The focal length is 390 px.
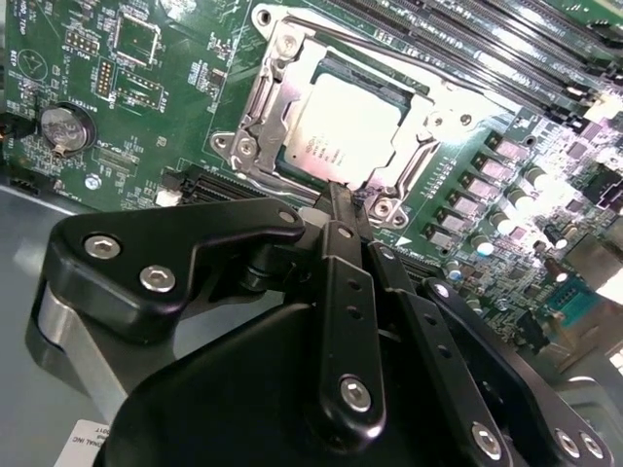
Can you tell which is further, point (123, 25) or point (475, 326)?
point (123, 25)

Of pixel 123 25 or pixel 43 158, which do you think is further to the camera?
pixel 43 158

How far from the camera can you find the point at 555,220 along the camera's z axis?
19.1 centimetres

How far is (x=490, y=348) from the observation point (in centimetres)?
9.9

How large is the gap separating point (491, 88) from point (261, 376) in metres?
0.150

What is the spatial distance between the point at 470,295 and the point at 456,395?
158mm

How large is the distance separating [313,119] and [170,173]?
67 mm

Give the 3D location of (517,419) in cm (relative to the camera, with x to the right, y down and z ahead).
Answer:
(4.7, 4.2, 8.6)

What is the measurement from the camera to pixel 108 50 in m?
0.159

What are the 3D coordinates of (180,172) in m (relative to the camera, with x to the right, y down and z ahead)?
(-0.058, -0.026, 0.173)

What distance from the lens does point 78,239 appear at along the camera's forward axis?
7.1 cm

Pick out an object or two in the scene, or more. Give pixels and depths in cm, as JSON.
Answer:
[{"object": "round coin battery", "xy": [62, 126], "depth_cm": 17.1}, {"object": "cpu cover", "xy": [261, 109], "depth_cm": 16.3}, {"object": "thin locking lever", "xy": [387, 49], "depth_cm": 15.3}, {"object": "green board", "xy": [136, 107], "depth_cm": 17.1}]

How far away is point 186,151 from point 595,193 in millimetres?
190

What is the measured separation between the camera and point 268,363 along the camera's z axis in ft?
0.233

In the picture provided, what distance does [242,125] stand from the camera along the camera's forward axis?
0.168 meters

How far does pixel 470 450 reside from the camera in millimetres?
62

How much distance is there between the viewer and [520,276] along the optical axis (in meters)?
0.209

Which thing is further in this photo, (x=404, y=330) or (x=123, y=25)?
(x=123, y=25)
